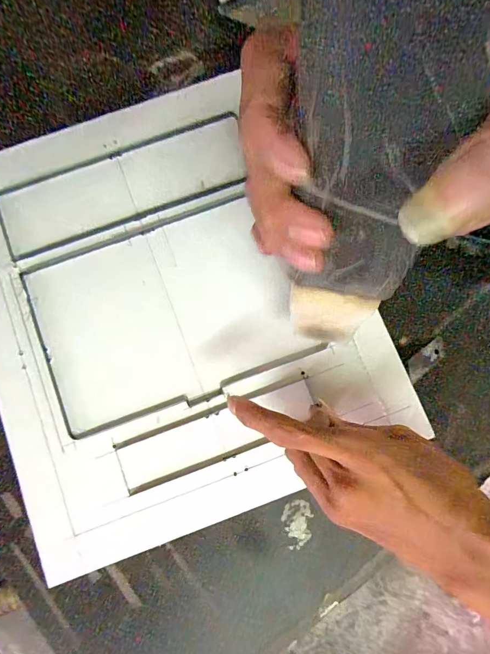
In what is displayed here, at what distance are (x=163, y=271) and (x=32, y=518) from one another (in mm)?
224

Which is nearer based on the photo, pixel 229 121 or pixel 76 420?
pixel 76 420

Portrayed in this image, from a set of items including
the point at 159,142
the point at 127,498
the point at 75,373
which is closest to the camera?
the point at 127,498

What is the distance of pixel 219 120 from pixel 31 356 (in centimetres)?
26.5

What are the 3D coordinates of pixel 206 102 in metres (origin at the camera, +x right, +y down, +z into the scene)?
(-0.034, -0.194, 0.365)

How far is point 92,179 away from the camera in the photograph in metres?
0.357

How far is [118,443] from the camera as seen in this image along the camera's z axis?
28.4 cm

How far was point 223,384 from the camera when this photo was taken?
29.8 centimetres

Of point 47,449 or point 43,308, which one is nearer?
point 47,449

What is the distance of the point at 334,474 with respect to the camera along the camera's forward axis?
0.648 ft

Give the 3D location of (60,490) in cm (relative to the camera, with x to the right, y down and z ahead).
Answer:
(-14.5, 12.9, 27.8)

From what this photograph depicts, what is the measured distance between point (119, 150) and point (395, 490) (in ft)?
1.157

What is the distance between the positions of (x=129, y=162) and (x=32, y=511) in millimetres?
306

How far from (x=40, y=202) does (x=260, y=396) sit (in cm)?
26.0

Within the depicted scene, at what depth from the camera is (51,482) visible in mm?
280

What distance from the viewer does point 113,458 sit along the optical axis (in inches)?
11.07

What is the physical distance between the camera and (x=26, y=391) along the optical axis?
30.0cm

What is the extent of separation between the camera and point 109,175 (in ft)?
1.174

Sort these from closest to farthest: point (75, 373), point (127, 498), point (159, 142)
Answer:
1. point (127, 498)
2. point (75, 373)
3. point (159, 142)

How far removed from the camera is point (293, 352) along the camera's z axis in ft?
0.995

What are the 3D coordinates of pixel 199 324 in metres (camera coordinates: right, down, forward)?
(-0.038, 0.001, 0.314)

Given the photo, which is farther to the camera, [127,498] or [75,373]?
[75,373]
